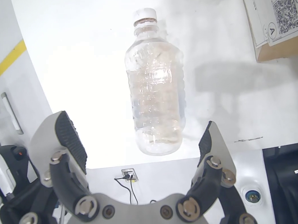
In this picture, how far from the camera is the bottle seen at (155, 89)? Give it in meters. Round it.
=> ~0.16m.
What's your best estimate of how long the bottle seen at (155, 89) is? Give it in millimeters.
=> ~180mm.
